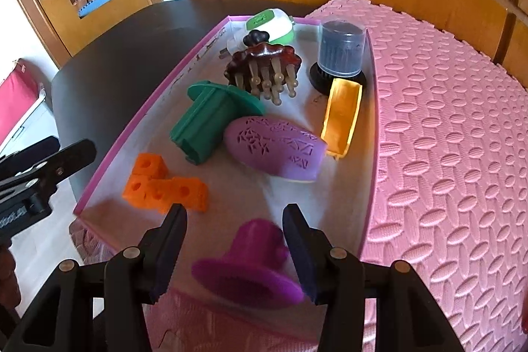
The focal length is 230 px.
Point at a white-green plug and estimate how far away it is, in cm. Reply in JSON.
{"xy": [273, 23], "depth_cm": 20.5}
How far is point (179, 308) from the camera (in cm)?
11.9
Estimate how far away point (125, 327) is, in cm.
4.1
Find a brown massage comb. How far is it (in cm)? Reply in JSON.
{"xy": [265, 66], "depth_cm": 16.2}
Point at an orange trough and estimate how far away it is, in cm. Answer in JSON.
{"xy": [341, 110], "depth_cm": 15.6}
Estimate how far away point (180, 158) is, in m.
0.186
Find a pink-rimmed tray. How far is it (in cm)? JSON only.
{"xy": [149, 110], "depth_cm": 20.1}
